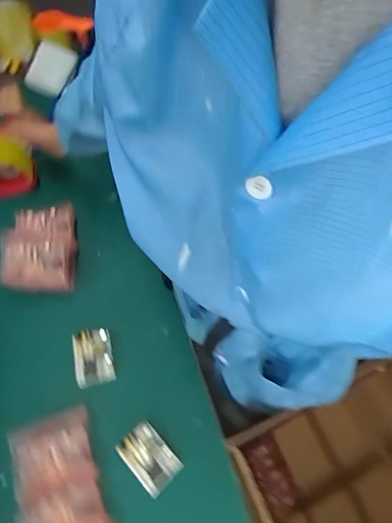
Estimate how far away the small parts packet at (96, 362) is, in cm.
62.7
